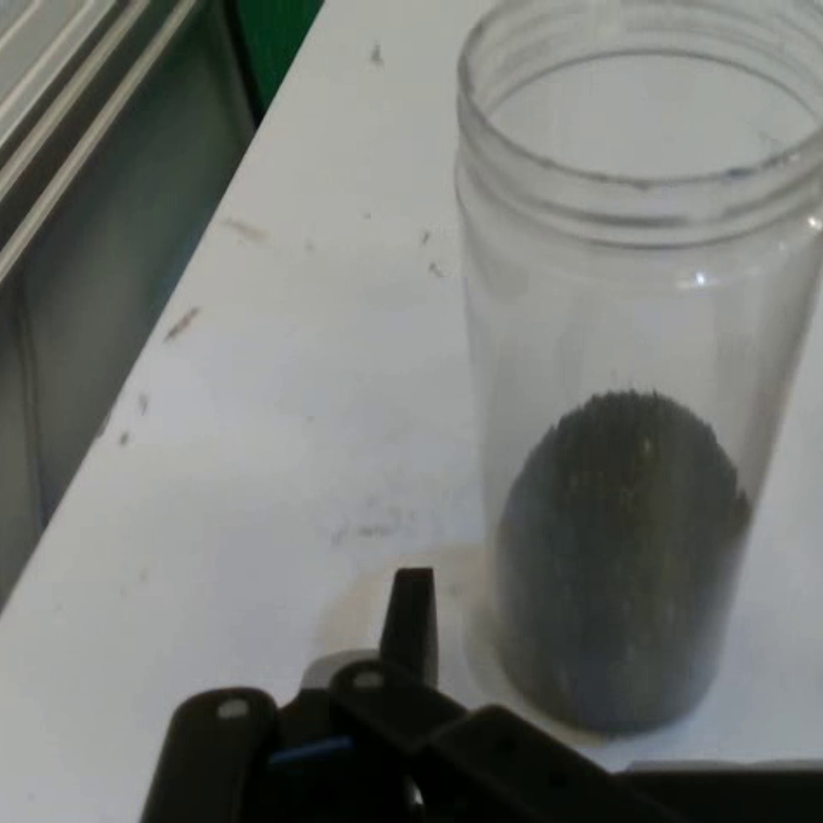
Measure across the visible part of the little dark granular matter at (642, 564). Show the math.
Real size ≈ 6.0 cm
Edge pixels: (498, 534), (732, 584)
Size in pixels = √((732 - 498)² + (584 - 534)²) = 239 px
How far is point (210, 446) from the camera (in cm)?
36.1
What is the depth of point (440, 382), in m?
0.37
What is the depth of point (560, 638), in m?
0.25
